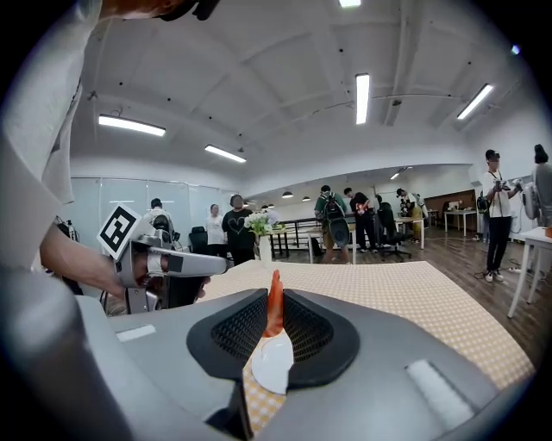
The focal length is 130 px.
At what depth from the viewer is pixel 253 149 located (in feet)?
13.435

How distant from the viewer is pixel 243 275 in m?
0.737

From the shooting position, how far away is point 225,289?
557 mm

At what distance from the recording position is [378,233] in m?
2.559

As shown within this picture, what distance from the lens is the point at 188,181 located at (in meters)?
3.214

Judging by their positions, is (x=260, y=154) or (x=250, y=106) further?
(x=260, y=154)

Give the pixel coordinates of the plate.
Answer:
(271, 363)

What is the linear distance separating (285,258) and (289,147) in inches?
136.64

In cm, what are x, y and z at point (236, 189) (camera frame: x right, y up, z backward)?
(-151.5, 127.5, -481.3)

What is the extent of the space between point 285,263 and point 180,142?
417.9cm

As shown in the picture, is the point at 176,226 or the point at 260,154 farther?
the point at 260,154

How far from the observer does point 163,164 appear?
2645mm

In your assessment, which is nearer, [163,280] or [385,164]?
[163,280]

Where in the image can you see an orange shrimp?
(274, 301)

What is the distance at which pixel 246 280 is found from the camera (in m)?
0.657

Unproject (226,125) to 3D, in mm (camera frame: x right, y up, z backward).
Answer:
(-1307, 2553, -2842)

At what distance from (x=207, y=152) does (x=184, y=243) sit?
289.0 cm

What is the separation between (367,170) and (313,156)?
5.286 feet

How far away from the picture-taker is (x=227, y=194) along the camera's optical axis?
14.353ft
